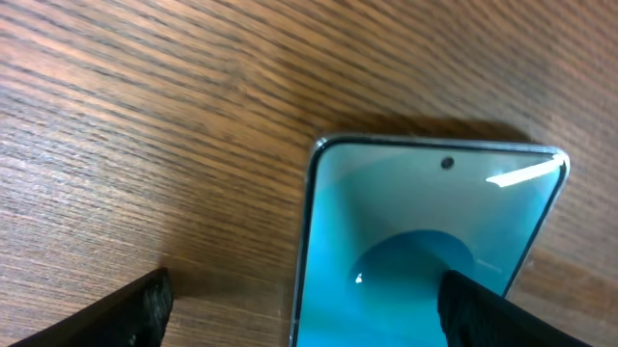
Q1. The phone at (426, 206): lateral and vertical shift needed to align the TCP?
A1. right: 0.03 metres, then up: 0.03 metres

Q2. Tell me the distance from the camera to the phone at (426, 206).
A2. 0.08 metres

